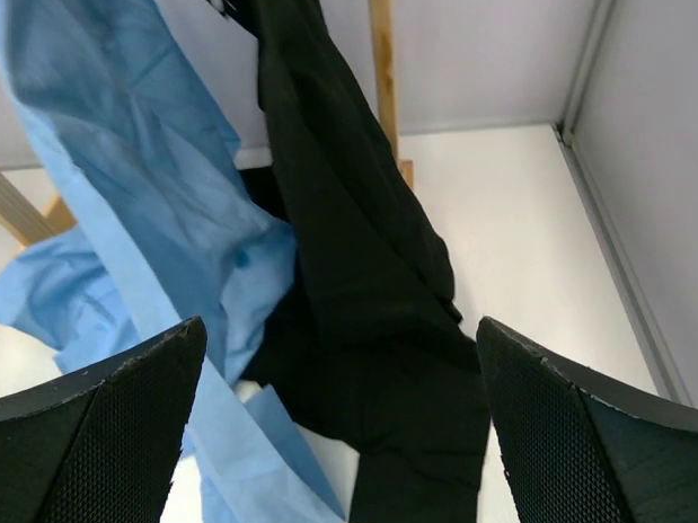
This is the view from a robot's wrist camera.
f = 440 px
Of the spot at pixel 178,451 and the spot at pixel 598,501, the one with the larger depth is the spot at pixel 178,451.
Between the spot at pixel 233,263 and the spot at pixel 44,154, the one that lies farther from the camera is the spot at pixel 233,263.
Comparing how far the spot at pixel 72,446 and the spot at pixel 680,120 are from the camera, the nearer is the spot at pixel 72,446.
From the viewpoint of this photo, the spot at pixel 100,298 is 21 in away.
